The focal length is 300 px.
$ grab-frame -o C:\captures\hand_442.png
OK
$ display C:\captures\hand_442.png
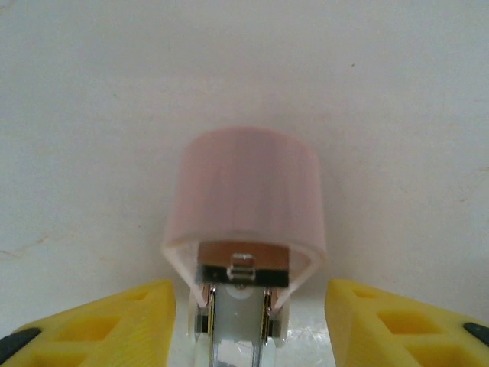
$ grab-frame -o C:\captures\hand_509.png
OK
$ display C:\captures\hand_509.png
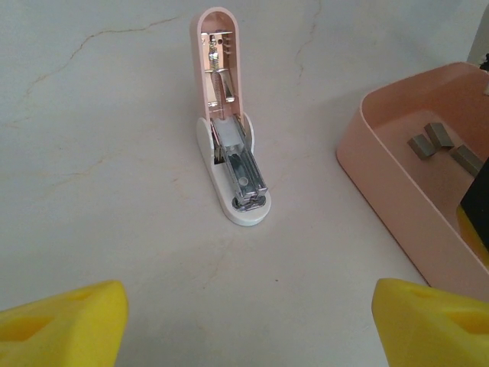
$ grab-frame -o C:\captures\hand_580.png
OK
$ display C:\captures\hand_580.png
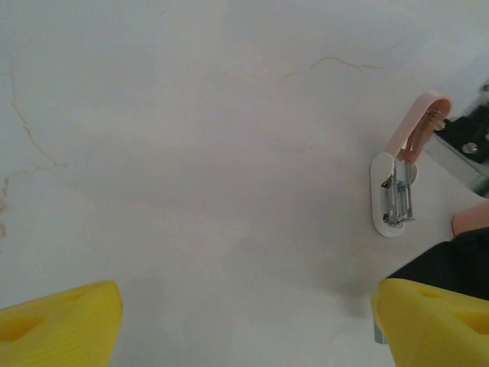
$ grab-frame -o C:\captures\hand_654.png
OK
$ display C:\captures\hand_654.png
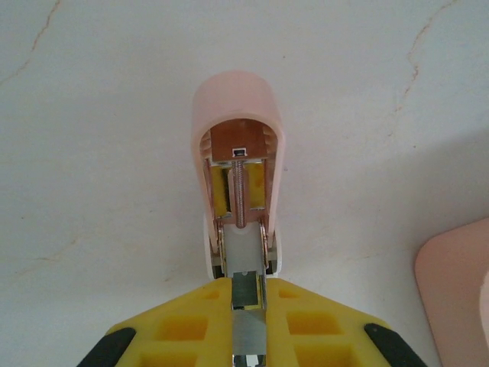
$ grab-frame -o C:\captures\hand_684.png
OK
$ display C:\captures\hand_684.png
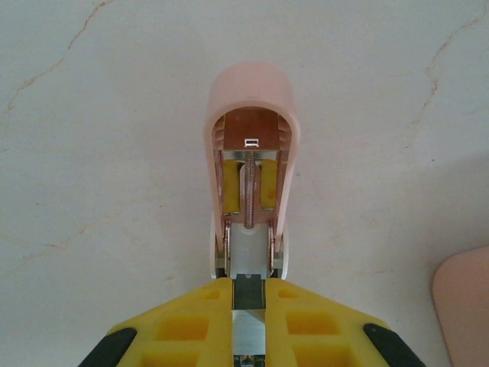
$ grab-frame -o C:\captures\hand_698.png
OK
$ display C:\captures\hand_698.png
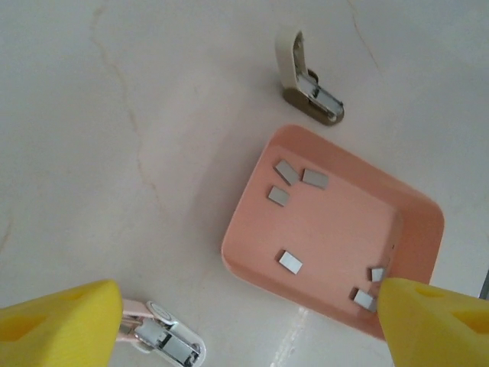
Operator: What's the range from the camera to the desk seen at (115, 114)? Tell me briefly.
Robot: Close to 25.5 cm.
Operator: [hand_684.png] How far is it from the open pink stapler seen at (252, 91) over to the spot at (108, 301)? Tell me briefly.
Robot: It's about 10.8 cm.
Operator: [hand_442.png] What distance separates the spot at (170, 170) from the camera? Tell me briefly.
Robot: Maybe 10.0 cm.
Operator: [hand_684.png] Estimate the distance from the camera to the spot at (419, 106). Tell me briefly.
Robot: Roughly 13.4 cm from the viewpoint.
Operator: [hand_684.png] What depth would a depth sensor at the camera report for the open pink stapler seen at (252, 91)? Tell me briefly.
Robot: Maybe 6.1 cm.
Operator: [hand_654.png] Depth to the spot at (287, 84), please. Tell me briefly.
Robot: It's roughly 13.2 cm from the lens.
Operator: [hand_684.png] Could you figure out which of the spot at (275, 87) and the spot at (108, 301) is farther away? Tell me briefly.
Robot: The spot at (108, 301).
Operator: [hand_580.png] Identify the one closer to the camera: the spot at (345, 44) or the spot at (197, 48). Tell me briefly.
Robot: The spot at (197, 48) is the nearer one.
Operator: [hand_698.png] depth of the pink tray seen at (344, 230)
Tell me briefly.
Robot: Roughly 29.0 cm from the viewpoint.
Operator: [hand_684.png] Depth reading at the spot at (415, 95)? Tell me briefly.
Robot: It's roughly 13.4 cm from the lens.
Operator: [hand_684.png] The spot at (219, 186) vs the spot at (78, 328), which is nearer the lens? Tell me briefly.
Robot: the spot at (219, 186)
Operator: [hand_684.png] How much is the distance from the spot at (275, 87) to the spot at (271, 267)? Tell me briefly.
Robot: It's about 6.2 cm.
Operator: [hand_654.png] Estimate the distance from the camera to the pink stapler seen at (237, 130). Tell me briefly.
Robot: The pink stapler seen at (237, 130) sits about 7.7 cm away.
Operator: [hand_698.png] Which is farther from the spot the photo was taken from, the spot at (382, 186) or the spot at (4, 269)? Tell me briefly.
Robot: The spot at (382, 186) is farther.
